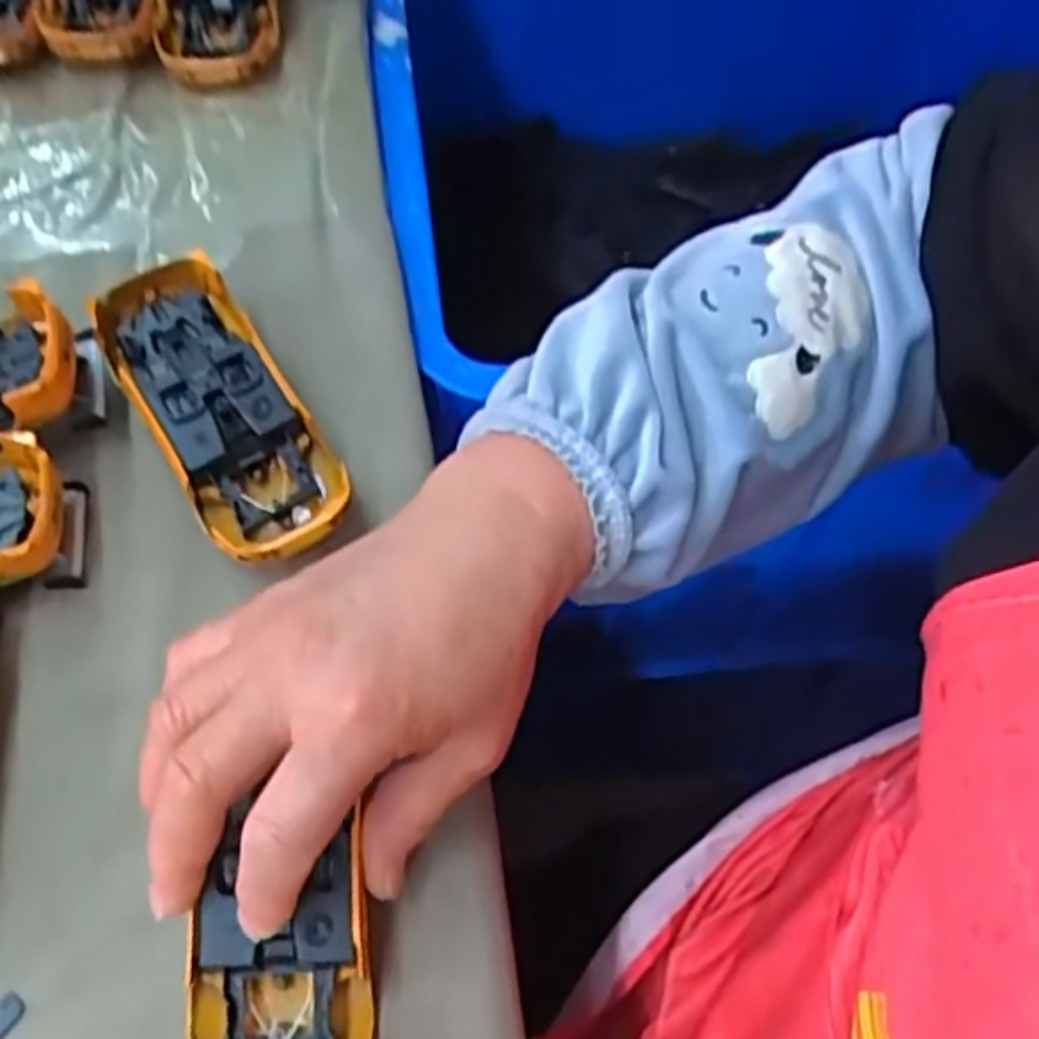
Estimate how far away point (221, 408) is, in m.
0.36
